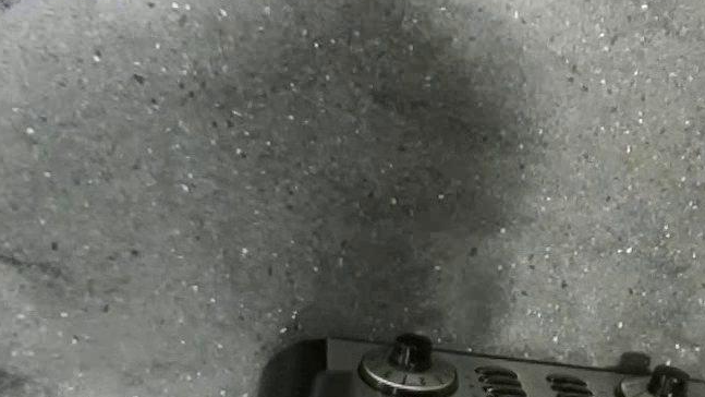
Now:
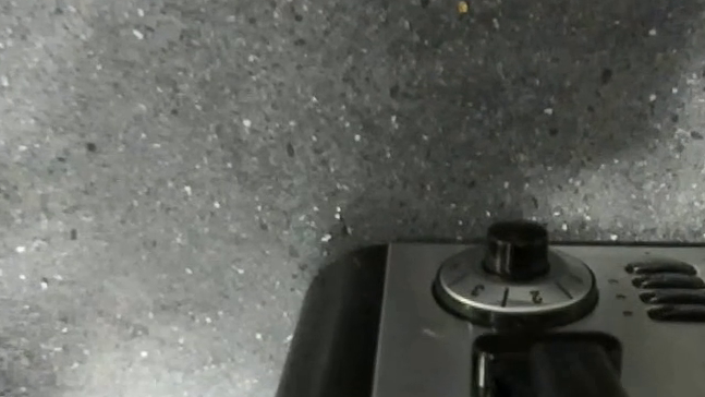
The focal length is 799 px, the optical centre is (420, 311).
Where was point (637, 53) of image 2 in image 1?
[493, 241]
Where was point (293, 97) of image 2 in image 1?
[278, 239]
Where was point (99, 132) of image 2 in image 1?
[143, 243]
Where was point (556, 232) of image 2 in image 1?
[435, 343]
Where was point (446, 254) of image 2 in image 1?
[365, 349]
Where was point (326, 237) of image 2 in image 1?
[283, 329]
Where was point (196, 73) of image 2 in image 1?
[218, 216]
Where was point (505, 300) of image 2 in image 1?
[404, 381]
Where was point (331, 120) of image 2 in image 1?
[300, 256]
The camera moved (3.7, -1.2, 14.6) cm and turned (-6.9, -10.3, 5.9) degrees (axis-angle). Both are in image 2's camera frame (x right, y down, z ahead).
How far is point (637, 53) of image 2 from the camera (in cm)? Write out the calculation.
Same point in image 1: (493, 241)
Lens distortion: small
With the camera's turn undone = (493, 241) rotated by (6.9, 10.3, -5.9) degrees = (631, 123)
Disparity in y = 123 − 53 = 70 px
Pixels from centre = 123 − 311 = -188 px
Depth = (focal length × move down − pixels from centre × move ahead) / disparity = (799 × (-1.2) − (-188) × 14.6) / 70 = (-958.8 − (-2744.8)) / 70 = 1786 / 70 = 25.5 cm
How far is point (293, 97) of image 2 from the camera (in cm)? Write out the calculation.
Same point in image 1: (278, 239)
Lens distortion: small
With the camera's turn undone = (278, 239) rotated by (6.9, 10.3, -5.9) degrees = (410, 150)
Disparity in x = 410 − 293 = 117 px
Pixels from centre = 410 − 420 = -10 px
Depth = (focal length × move right − pixels from centre × move ahead) / disparity = (799 × 3.7 − (-10) × 14.6) / 117 = (2956.3 − (-146)) / 117 = 3102.3 / 117 = 26.5 cm
